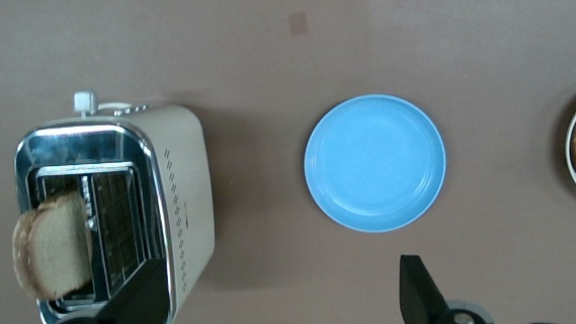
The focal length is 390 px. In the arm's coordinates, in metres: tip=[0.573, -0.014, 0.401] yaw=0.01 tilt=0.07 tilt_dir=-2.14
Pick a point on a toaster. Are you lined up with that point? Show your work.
Toaster: pixel (136, 162)
Where the gripper would land: (314, 117)
Offset right in the image ≈ -0.176 m
Offset up in the image ≈ -0.015 m
Image right, in the arm's axes = (cos(yaw), sin(yaw)) = (cos(0.01), sin(0.01)) = (1.000, 0.010)
Image up, in the arm's axes = (-sin(yaw), cos(yaw)) = (-0.010, 1.000)
Move = offset right * image right + offset up * image up = -0.176 * (1.000, 0.010) + (-0.015) * (-0.010, 1.000) = (-0.176, -0.017) m
New position = tip + move = (0.573, -0.014) + (-0.176, -0.017) = (0.397, -0.031) m
Length of the move = sqrt((-0.176)^2 + (-0.017)^2) = 0.177 m
Lined up (within 0.02 m)? 0.177 >= 0.02, so no
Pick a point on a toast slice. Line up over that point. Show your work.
Toast slice: pixel (52, 238)
Where the gripper would land: (314, 117)
Offset right in the image ≈ -0.256 m
Offset up in the image ≈ -0.085 m
Image right, in the arm's axes = (cos(yaw), sin(yaw)) = (cos(0.01), sin(0.01)) = (1.000, 0.010)
Image up, in the arm's axes = (-sin(yaw), cos(yaw)) = (-0.010, 1.000)
Move = offset right * image right + offset up * image up = -0.256 * (1.000, 0.010) + (-0.085) * (-0.010, 1.000) = (-0.255, -0.088) m
New position = tip + move = (0.573, -0.014) + (-0.255, -0.088) = (0.318, -0.102) m
Length of the move = sqrt((-0.255)^2 + (-0.088)^2) = 0.270 m
Lined up before the move (within 0.02 m)? 0.270 >= 0.02, so no
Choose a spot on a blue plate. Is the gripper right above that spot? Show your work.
Blue plate: pixel (374, 166)
Where the gripper would land: (314, 117)
Offset right in the image ≈ 0.084 m
Offset up in the image ≈ -0.073 m
Image right, in the arm's axes = (cos(yaw), sin(yaw)) = (cos(0.01), sin(0.01)) = (1.000, 0.010)
Image up, in the arm's axes = (-sin(yaw), cos(yaw)) = (-0.010, 1.000)
Move = offset right * image right + offset up * image up = 0.084 * (1.000, 0.010) + (-0.073) * (-0.010, 1.000) = (0.085, -0.072) m
New position = tip + move = (0.573, -0.014) + (0.085, -0.072) = (0.658, -0.086) m
Length of the move = sqrt(0.085^2 + (-0.072)^2) = 0.111 m
Lined up (within 0.02 m)? 0.111 >= 0.02, so no
